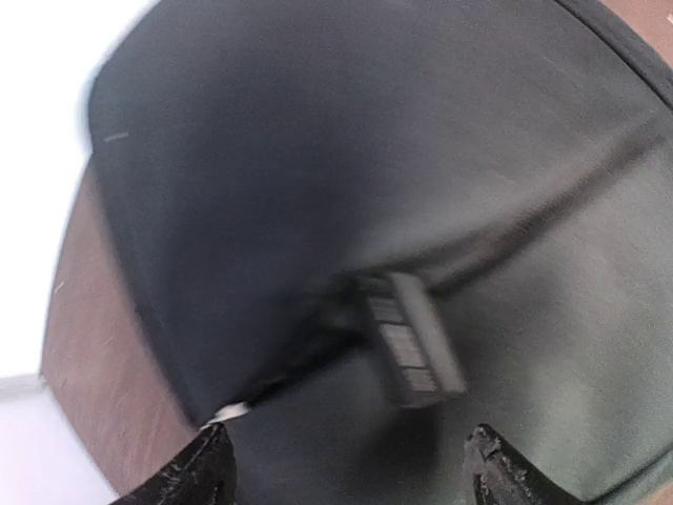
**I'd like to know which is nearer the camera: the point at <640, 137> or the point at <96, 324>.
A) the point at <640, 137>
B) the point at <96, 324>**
A

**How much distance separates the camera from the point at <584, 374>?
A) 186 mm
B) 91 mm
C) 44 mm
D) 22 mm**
B

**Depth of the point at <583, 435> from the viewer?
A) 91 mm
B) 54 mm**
A

